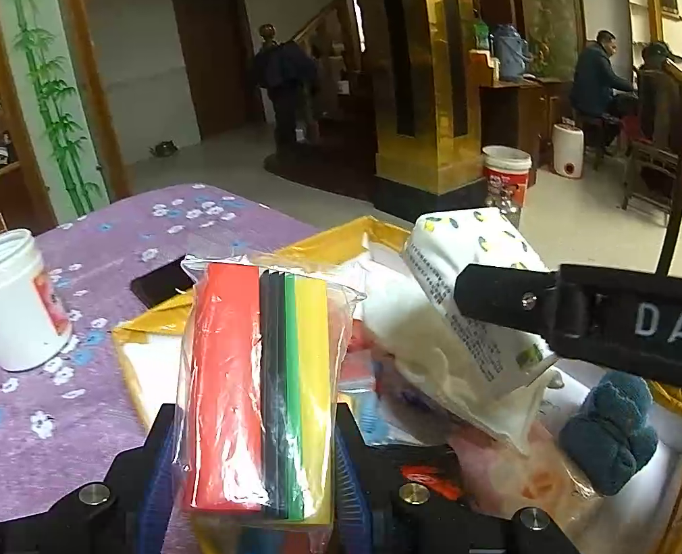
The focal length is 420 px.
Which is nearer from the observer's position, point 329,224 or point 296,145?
point 329,224

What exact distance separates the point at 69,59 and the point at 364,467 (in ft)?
4.58

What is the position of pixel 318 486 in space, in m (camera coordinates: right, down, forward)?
(-0.004, 0.048, 0.088)

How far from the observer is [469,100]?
2.02 meters

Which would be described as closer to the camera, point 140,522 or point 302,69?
point 140,522

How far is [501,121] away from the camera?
2.35m

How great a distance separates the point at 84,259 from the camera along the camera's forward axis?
46.3cm

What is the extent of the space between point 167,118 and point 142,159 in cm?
55.8

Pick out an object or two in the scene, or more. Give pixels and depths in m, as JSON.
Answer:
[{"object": "yellow box", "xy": [166, 323], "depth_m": 0.268}, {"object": "tissue pack", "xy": [473, 242], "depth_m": 0.159}]

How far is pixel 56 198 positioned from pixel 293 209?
1.59 meters

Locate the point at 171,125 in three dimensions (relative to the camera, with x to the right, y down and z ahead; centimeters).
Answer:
(-182.9, -175.4, 421.3)

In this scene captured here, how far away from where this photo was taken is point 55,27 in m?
0.88

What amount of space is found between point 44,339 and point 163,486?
29.8 cm

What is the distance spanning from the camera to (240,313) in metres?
0.11

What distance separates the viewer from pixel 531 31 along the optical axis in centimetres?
255.6

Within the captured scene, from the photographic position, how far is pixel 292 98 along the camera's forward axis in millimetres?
3042

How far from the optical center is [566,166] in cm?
288.4

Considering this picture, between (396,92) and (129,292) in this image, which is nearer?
(129,292)
